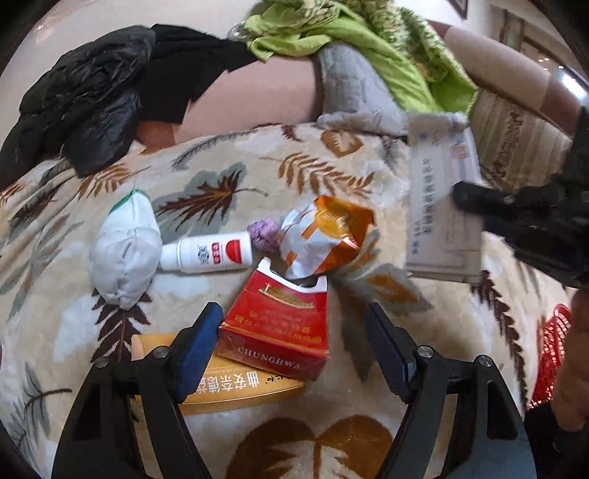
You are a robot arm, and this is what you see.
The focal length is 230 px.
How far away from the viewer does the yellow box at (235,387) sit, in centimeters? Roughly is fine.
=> Roughly 10 cm.
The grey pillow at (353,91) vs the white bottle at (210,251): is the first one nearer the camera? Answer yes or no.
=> no
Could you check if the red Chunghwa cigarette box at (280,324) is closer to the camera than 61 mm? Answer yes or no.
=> no
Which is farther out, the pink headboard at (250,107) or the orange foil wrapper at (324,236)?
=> It would be the pink headboard.
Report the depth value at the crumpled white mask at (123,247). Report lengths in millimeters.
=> Maybe 114 mm.
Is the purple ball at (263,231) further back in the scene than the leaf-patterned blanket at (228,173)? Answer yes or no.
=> no
